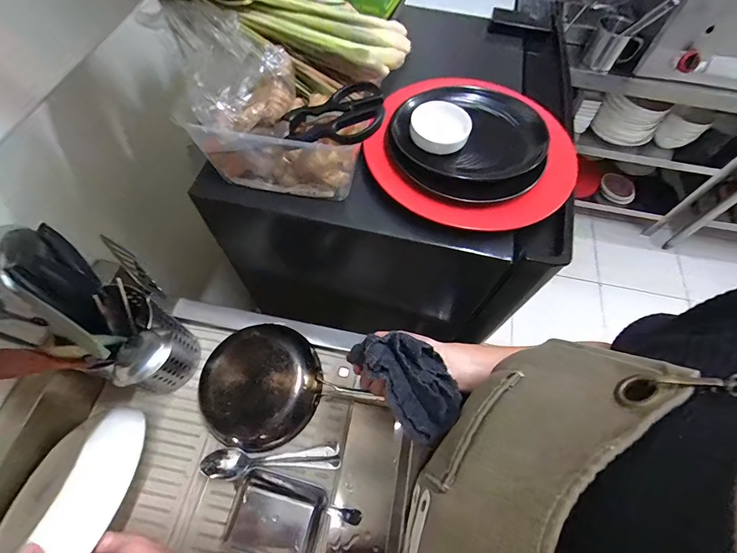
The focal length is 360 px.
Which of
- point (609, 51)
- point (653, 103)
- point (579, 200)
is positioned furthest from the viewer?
point (579, 200)

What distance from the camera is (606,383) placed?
0.811 ft

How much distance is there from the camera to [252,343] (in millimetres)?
585

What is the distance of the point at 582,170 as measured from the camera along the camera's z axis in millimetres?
1811

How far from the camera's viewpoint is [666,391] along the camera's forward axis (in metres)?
0.216

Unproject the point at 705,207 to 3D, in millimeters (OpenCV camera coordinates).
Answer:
(1494, -306, 1580)

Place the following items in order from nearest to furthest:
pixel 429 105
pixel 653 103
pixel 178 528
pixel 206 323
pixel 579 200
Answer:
pixel 429 105, pixel 178 528, pixel 206 323, pixel 653 103, pixel 579 200

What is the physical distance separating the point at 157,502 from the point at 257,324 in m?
0.297

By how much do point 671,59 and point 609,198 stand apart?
26.33 inches

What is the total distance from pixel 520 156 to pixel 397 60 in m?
0.180

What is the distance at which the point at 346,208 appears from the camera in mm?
446

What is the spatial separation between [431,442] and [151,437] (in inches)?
18.45

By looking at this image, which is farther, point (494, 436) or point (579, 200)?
point (579, 200)

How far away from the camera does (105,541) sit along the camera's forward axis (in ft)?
1.296

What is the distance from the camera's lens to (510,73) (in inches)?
28.50

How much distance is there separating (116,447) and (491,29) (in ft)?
2.857

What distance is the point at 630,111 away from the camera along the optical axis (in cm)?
132.5

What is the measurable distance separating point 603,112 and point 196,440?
1.685 m

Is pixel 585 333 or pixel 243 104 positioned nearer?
pixel 243 104

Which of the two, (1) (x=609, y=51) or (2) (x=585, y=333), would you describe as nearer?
(1) (x=609, y=51)

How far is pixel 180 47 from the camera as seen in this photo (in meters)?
0.392

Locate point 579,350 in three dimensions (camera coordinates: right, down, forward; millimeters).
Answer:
(171, 60, 288)

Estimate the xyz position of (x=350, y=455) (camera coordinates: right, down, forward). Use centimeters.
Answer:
(-5.2, 52.1, 104.1)
